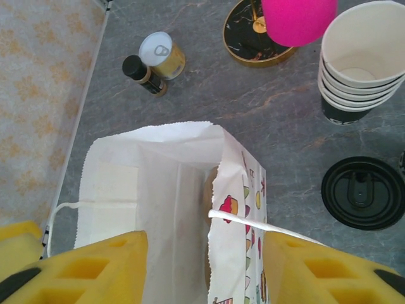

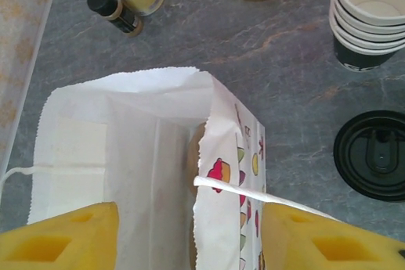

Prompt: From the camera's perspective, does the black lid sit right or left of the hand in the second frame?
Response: right

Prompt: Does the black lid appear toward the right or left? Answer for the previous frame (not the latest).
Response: right

